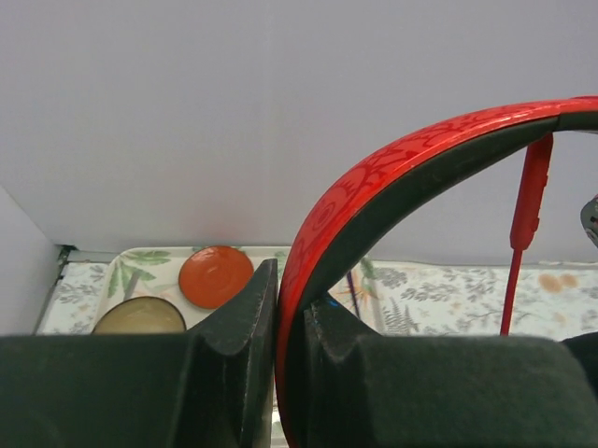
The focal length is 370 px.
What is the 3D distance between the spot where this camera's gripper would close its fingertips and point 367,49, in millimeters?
312

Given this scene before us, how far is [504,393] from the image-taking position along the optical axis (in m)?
0.030

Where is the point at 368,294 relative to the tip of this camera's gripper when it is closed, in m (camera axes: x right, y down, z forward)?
(0.131, 0.095, 0.469)

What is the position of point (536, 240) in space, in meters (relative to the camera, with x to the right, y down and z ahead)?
(0.429, 0.023, 0.634)

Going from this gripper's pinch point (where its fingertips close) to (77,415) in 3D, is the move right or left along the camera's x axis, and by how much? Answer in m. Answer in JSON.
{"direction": "left", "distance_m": 0.016}

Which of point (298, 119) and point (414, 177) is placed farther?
point (298, 119)

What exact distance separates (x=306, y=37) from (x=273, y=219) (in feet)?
0.979

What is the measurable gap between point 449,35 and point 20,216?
637 millimetres

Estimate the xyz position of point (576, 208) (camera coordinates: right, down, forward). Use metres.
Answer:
(0.447, -0.030, 0.569)

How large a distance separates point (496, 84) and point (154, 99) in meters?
0.387

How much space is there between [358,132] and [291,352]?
39.9cm

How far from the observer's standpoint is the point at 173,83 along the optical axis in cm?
40.6

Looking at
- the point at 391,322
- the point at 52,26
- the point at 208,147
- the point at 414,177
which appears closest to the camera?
the point at 414,177

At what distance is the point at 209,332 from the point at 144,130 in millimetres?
437

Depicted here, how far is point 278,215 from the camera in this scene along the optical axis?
58.9cm

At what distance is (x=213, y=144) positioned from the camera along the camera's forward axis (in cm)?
47.5

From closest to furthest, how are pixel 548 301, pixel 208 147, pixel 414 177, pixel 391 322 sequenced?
pixel 414 177
pixel 208 147
pixel 391 322
pixel 548 301

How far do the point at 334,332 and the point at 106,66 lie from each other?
42.1 centimetres

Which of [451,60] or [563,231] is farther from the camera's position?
[563,231]

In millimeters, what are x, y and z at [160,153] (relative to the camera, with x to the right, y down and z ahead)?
(-175, -98, 486)

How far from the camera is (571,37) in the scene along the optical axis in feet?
1.188

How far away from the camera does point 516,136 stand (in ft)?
0.305

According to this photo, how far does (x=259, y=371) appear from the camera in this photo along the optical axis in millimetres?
76

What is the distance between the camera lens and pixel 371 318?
1.943ft

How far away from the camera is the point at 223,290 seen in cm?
58.9

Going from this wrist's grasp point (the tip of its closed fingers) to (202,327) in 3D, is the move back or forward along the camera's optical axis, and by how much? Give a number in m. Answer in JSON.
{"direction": "back", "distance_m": 0.066}

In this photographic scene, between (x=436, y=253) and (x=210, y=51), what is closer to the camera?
(x=210, y=51)
